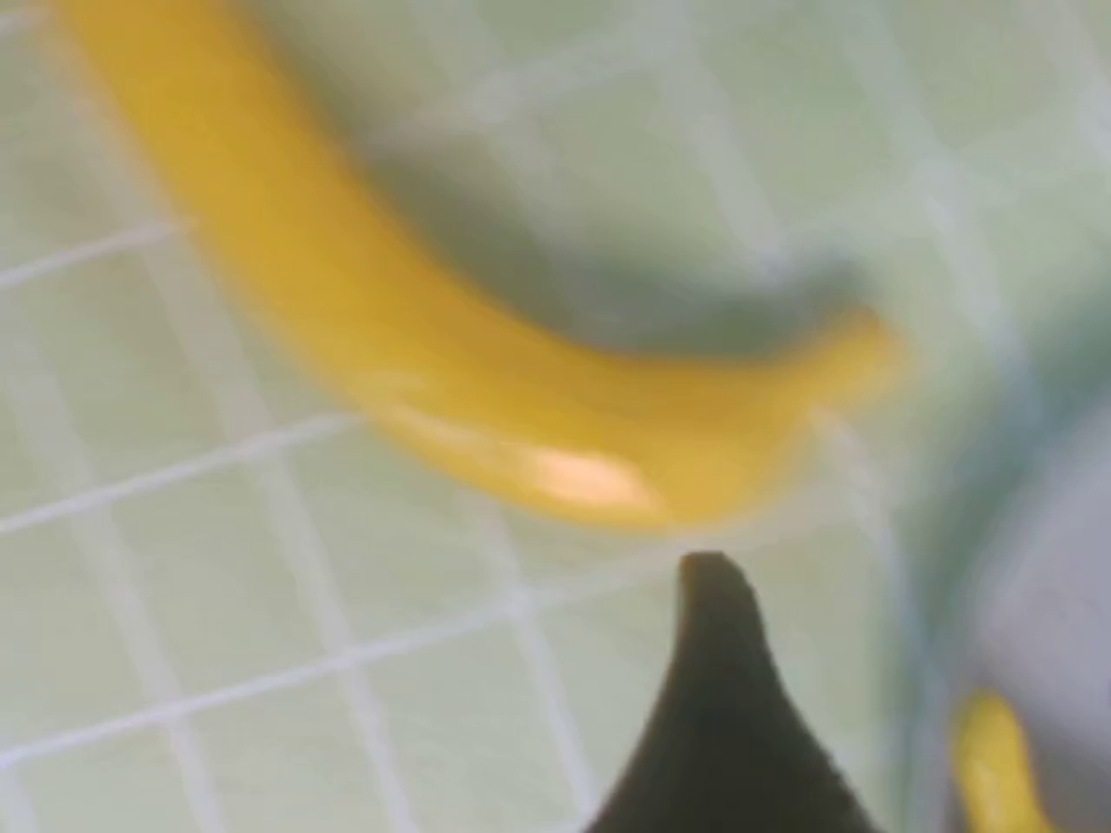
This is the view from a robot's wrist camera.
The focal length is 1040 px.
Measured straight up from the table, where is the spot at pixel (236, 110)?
1.0 inches
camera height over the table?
8.6 inches
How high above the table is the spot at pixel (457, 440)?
1.1 inches
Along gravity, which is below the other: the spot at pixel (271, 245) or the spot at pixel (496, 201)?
the spot at pixel (496, 201)
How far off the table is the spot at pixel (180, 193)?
0.9 inches
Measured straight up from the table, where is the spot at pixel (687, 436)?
1.2 inches
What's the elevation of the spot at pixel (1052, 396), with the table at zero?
0.0 inches
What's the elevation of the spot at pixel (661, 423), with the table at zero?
1.2 inches
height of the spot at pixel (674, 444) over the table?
1.2 inches
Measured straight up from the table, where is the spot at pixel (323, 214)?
1.0 inches
